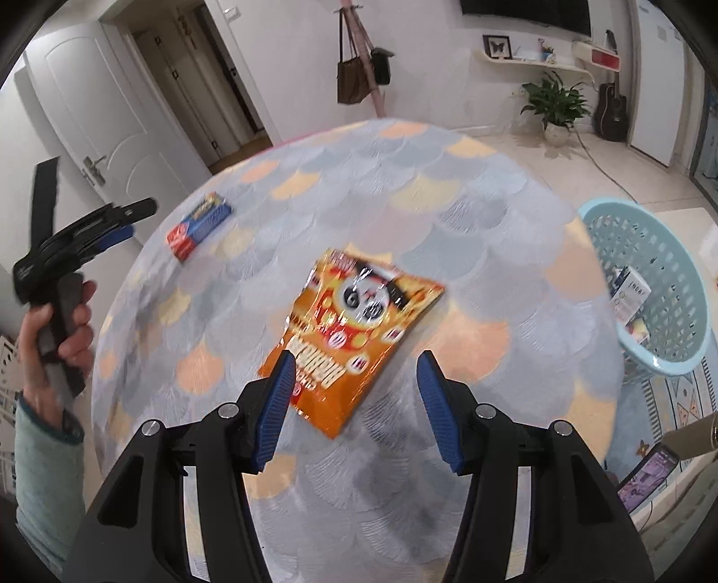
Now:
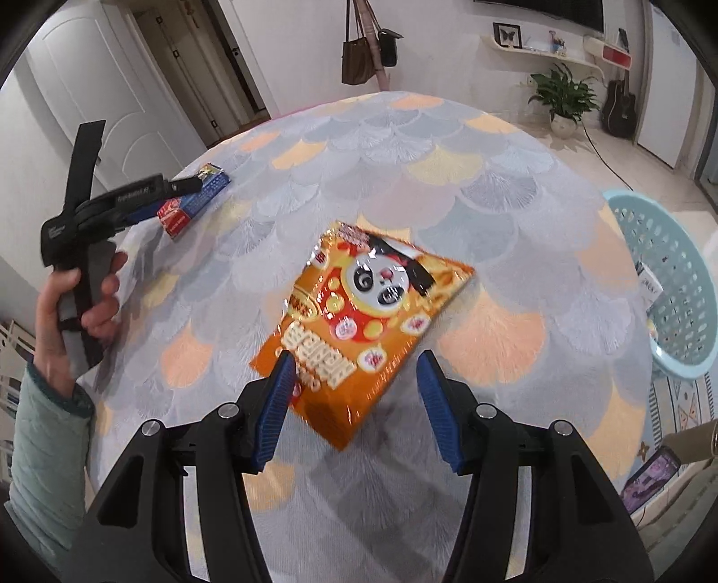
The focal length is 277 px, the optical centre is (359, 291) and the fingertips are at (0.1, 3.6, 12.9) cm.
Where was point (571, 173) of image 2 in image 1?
[543, 191]
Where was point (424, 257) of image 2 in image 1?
[401, 278]
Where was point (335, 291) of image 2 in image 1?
[328, 309]
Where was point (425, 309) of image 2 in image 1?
[401, 321]
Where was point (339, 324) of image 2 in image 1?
[332, 336]
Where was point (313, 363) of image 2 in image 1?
[310, 368]
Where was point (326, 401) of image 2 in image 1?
[321, 399]
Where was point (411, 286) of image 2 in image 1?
[391, 303]
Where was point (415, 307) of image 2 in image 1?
[394, 320]
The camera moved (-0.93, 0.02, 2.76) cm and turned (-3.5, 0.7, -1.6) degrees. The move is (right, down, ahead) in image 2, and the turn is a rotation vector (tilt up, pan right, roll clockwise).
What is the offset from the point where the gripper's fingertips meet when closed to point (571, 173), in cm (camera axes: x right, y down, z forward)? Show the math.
In image 1: (543, 191)
Lens distortion: too large to triangulate
Depth by eye ≈ 15.0 cm
Right of the camera ≈ 16.3 cm
Down from the camera ≈ -9.0 cm
Offset = (right, down, depth) − fingertips = (16.3, -9.0, 15.0) − (0.1, 3.6, 12.9) = (16.2, -12.6, 2.1) cm
Between the fingers? no
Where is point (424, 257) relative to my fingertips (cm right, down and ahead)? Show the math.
In image 1: (401, 278)
Lens distortion: small
Corrected for the turn = (401, 278) rotated by (3.5, -0.7, 1.6) degrees = (398, 262)
Disparity in x = 398 − 424 = -26 px
Pixels from centre = 398 − 359 = 39 px
Depth = (focal length × move right − pixels from centre × move ahead) ÷ disparity = (277 × (-0.93) − 39 × 2.76) ÷ (-26) = (-257.61 − 107.64) ÷ (-26) = -365.25 ÷ (-26) = 14.0 cm
Right of the camera = (x − centre x) × depth ÷ focal length = (424 − 359) × 14.0 ÷ 277 = 3.3 cm
Down from the camera = (y − centre y) × depth ÷ focal length = (257 − 291) × 14.0 ÷ 277 = -1.7 cm
Offset = (right, down, depth) − fingertips = (3.3, -1.7, 14.0) − (0.1, 3.6, 12.9) = (3.2, -5.3, 1.1) cm
Between the fingers? no
